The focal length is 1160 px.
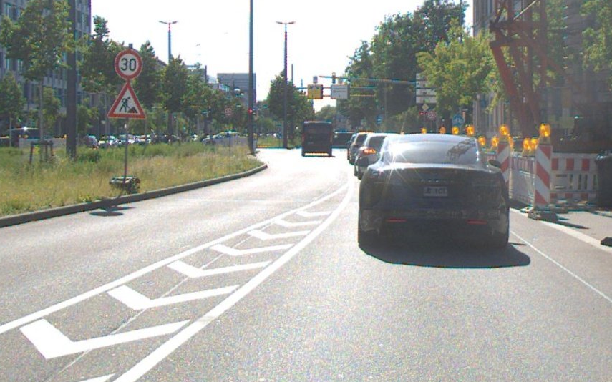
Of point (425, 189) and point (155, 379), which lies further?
point (425, 189)

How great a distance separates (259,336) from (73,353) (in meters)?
1.35

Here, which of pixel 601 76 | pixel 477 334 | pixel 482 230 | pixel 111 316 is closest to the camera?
pixel 477 334

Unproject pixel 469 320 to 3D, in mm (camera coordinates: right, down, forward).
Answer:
(1343, 1014, 9464)

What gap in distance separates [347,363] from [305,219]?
1245cm

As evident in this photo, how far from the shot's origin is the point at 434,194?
1414 centimetres

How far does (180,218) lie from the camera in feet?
64.9

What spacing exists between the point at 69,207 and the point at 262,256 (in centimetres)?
724

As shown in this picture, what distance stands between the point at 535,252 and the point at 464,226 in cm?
125

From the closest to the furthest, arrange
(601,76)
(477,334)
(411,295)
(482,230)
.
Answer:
(477,334) → (411,295) → (482,230) → (601,76)

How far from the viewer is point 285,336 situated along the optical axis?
8.80m

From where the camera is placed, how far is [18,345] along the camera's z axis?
27.4ft

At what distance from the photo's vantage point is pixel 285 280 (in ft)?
38.7

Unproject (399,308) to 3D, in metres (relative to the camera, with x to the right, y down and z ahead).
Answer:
(0.81, 0.97, 10.03)

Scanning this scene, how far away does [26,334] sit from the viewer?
8734 mm

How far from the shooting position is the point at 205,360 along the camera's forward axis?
7882 mm

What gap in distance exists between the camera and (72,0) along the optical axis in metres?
41.3

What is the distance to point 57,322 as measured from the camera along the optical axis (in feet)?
30.6

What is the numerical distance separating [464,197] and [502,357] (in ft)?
21.3

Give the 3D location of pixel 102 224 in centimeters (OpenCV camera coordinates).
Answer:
(-315, 48, 1826)

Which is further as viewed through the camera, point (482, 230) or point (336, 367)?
point (482, 230)

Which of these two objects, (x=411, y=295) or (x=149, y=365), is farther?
(x=411, y=295)

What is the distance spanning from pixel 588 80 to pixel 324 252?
18.9m
